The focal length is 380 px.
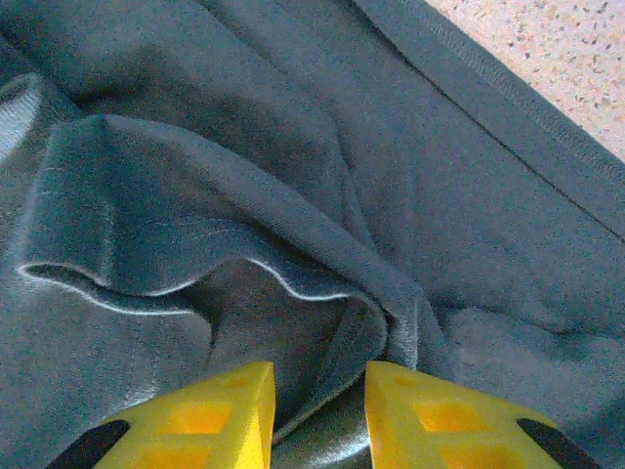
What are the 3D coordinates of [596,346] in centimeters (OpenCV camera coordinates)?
(10.8, 4.1, 14.4)

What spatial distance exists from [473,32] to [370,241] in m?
0.103

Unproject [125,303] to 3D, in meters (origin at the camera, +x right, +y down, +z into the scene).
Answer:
(-0.056, 0.019, 0.113)

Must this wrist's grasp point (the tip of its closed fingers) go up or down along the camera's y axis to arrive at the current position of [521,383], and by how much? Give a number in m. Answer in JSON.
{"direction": "down", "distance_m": 0.020}

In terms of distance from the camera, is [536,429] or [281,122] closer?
[536,429]

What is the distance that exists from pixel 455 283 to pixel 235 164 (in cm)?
10.5

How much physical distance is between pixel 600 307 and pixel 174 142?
19.0 cm

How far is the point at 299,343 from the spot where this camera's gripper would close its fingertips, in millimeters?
47

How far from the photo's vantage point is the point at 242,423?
0.064 metres

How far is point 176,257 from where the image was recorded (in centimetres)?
11.7

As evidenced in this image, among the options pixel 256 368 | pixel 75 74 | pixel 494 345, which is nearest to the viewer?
pixel 256 368

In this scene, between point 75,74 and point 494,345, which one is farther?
point 494,345

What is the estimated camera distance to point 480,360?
0.146 metres

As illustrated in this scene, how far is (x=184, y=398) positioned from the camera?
0.072 metres

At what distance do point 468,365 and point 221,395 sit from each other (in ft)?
0.356

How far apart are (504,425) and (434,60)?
0.480ft

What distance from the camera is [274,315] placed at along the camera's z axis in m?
0.138

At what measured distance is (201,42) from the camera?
117 millimetres

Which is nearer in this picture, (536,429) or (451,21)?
(536,429)

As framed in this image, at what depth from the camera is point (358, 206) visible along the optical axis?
0.481 ft

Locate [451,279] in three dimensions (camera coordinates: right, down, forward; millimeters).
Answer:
(60, 18, 165)

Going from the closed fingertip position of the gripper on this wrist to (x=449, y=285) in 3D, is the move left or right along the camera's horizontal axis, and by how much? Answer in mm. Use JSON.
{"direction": "right", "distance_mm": 57}

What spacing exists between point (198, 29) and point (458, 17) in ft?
0.372

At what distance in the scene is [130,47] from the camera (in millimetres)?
114

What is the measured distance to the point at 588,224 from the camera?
168 millimetres

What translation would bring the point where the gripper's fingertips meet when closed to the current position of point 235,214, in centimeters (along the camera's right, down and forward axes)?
(-2.7, -4.2, 3.2)

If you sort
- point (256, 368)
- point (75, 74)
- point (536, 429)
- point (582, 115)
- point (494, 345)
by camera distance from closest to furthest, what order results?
1. point (536, 429)
2. point (256, 368)
3. point (75, 74)
4. point (494, 345)
5. point (582, 115)
